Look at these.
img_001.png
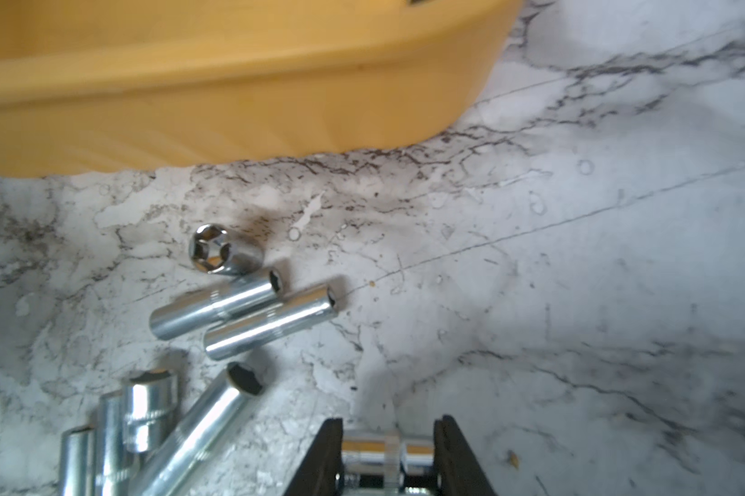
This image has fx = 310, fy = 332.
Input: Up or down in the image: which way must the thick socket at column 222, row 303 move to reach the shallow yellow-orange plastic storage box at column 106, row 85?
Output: up
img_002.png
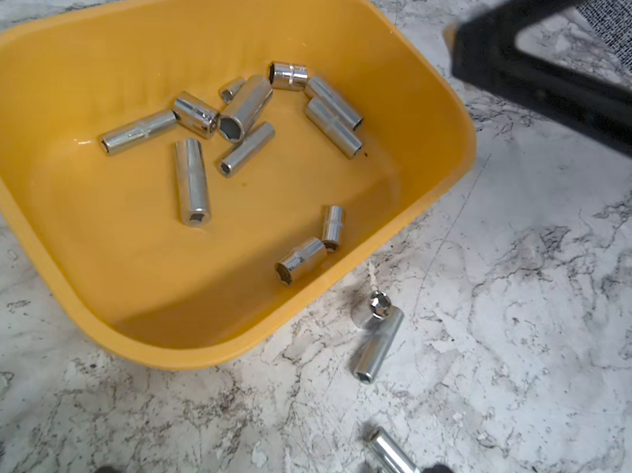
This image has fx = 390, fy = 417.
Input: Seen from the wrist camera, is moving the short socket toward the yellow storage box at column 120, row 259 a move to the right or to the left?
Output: left
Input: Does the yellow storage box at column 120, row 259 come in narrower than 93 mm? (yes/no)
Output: No.
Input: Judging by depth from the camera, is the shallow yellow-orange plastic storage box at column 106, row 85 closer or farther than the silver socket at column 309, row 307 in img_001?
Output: closer
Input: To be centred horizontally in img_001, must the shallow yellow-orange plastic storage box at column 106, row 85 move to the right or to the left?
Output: right
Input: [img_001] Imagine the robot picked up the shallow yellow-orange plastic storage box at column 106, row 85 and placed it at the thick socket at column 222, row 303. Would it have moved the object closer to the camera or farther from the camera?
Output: farther
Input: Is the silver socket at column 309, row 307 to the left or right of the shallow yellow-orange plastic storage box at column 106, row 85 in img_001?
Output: right
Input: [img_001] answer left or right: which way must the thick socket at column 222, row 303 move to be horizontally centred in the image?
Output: right
